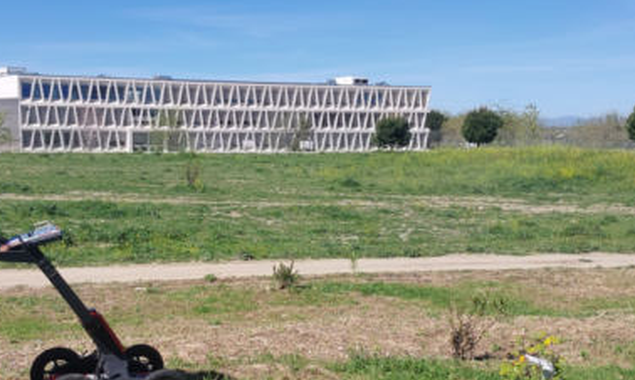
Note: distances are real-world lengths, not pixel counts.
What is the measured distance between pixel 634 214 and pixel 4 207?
21.0 meters

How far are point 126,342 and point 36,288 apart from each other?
14.6 ft

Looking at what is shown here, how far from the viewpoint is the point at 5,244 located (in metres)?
5.13

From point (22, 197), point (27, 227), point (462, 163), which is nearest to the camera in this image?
point (27, 227)

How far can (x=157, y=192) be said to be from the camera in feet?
102

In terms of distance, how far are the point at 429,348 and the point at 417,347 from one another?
5.6 inches

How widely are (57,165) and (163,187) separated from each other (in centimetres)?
2180

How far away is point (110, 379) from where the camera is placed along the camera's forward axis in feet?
17.7

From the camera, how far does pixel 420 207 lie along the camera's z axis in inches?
1113

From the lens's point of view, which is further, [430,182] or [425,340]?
[430,182]

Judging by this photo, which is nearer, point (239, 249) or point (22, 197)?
point (239, 249)

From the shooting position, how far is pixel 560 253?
18.8m

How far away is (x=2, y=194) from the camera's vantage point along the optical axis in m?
28.2

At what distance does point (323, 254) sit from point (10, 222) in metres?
8.04

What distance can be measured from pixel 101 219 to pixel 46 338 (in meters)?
12.8

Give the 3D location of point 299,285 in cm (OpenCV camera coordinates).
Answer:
(-29, 156, 1313)

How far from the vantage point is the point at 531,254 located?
18.4 metres

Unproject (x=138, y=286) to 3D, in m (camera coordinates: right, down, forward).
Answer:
(-2.92, 1.58, 12.81)

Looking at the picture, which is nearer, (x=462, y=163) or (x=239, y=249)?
(x=239, y=249)

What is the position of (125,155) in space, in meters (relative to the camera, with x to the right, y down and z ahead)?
(-16.29, -2.93, 66.77)

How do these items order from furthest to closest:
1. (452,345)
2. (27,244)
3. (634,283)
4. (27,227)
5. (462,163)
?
(462,163), (27,227), (634,283), (452,345), (27,244)

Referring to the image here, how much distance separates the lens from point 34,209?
21.7 meters

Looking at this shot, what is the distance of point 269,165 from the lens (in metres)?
53.8
